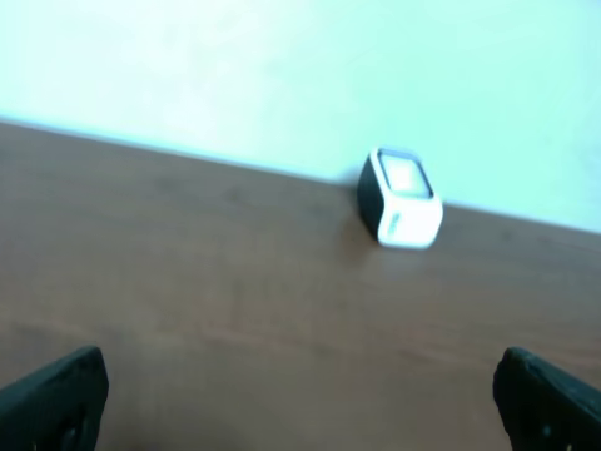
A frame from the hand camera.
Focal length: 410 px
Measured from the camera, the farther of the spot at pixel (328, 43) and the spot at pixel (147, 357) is the spot at pixel (328, 43).
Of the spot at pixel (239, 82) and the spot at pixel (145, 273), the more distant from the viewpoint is the spot at pixel (239, 82).
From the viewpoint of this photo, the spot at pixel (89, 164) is 18.9 inches away.
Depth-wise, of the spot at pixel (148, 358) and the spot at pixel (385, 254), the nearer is the spot at pixel (148, 358).
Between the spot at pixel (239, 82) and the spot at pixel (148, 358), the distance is 14.7 inches.
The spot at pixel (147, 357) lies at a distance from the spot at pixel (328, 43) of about 17.0 inches.
